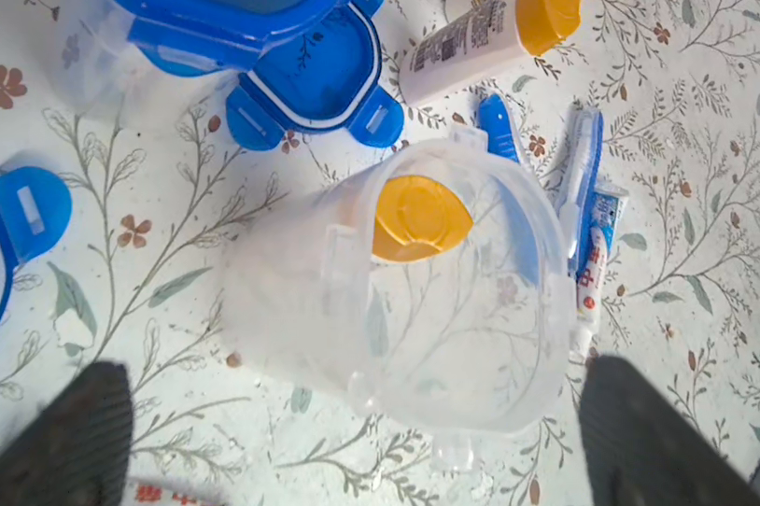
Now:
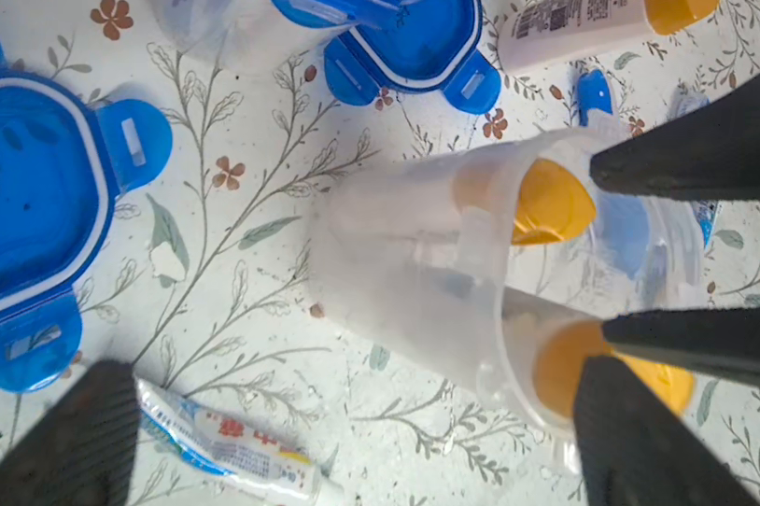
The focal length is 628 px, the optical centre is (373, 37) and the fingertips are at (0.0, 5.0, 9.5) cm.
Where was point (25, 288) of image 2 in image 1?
out of view
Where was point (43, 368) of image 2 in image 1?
out of view
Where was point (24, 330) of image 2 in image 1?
out of view
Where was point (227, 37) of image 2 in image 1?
[124, 95]
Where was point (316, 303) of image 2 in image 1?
[233, 353]
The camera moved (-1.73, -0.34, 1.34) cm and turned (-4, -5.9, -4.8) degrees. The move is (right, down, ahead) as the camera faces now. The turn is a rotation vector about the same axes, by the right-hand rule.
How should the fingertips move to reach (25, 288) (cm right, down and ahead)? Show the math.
Same point in image 1: out of view, so can't triangulate
Depth by eye ~ 22.2 cm
Right of the camera ~ -12.2 cm
Down from the camera ~ 8.3 cm
Offset = (right, down, depth) - fingertips = (-12.2, 8.3, 22.2) - (0.0, 5.0, 9.5) = (-12.2, 3.3, 12.7) cm
Would the fingertips close on that exact spot? no
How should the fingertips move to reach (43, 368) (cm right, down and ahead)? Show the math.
Same point in image 1: out of view, so can't triangulate
Depth by eye ~ 21.6 cm
Right of the camera ~ -11.3 cm
Down from the camera ~ 10.7 cm
Offset = (right, down, depth) - fingertips = (-11.3, 10.7, 21.6) - (0.0, 5.0, 9.5) = (-11.3, 5.7, 12.1) cm
Would the fingertips close on that exact spot? no
